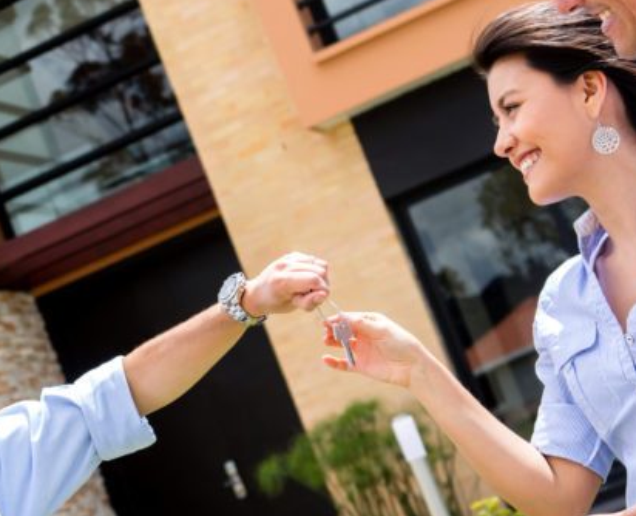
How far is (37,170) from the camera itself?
40.1ft

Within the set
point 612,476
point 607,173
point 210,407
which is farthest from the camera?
point 210,407

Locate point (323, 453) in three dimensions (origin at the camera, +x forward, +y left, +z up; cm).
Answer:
(980, -4, -150)

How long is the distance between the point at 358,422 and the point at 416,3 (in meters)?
3.45

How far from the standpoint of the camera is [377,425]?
32.2 feet

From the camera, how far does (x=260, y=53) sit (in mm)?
10752

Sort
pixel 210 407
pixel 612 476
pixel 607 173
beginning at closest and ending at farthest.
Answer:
pixel 607 173
pixel 612 476
pixel 210 407

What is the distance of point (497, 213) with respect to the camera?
10365 millimetres

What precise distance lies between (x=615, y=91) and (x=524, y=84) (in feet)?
0.54

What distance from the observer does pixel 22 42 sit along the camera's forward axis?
40.7ft

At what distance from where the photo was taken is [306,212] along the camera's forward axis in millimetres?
10541

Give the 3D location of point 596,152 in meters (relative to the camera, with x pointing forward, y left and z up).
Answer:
(2.32, -0.49, 0.19)

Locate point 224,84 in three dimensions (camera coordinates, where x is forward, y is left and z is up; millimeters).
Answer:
(10800, 787, 1454)

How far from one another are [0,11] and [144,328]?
11.2 feet

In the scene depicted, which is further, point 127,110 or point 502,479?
point 127,110

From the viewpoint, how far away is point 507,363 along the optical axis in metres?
10.2

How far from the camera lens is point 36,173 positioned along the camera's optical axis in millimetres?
12217

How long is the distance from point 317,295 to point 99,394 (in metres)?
0.52

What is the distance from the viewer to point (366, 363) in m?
2.55

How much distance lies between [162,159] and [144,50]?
1079mm

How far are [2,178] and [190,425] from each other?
9.98 feet

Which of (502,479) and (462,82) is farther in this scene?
(462,82)

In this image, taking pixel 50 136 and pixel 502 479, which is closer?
pixel 502 479
